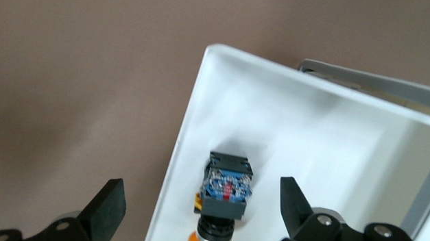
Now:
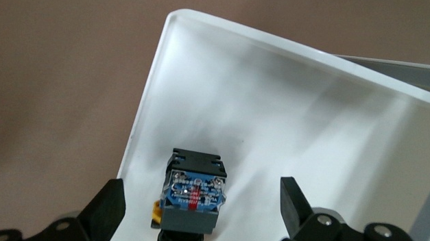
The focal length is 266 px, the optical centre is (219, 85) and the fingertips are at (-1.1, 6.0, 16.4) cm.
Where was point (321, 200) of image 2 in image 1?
[334, 197]
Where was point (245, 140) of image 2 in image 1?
[268, 145]
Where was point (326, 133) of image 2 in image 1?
[336, 141]
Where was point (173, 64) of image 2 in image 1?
[210, 86]
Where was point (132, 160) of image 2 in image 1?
[178, 160]
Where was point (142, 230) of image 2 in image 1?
[186, 215]
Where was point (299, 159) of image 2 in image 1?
[314, 162]
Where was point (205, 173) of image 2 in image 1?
[235, 171]
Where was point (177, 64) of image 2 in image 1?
[214, 85]
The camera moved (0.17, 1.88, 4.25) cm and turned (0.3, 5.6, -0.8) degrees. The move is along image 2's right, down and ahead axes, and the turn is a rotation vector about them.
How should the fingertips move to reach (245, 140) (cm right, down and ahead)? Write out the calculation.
In image 1: (268, 145)
Lens distortion: small, but the shift is too small to rely on once the turn is undone
Depth by eye ≈ 18.2 cm
Right of the camera = (x − centre x) × depth / focal length = (245 − 219) × 18.2 / 266 = 1.8 cm
Down from the camera = (y − centre y) × depth / focal length = (140 − 85) × 18.2 / 266 = 3.8 cm
Offset = (right, down, depth) − fingertips = (1.8, 3.8, 18.2) − (-1.1, 6.0, 16.4) = (2.9, -2.2, 1.8) cm
Between the fingers? no
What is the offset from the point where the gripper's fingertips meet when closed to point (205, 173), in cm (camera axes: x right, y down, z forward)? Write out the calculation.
In image 1: (235, 171)
Lens distortion: small
Corrected for the turn = (235, 171) rotated by (-0.3, -5.6, 0.8) degrees = (208, 172)
Shift in x = 208 − 205 = 3 px, too small to triangulate
Depth by eye ≈ 15.2 cm
Right of the camera = (x − centre x) × depth / focal length = (205 − 219) × 15.2 / 266 = -0.8 cm
Down from the camera = (y − centre y) × depth / focal length = (173 − 85) × 15.2 / 266 = 5.0 cm
Offset = (right, down, depth) − fingertips = (-0.8, 5.0, 15.2) − (-1.1, 6.0, 16.4) = (0.3, -1.0, -1.2) cm
Between the fingers? maybe
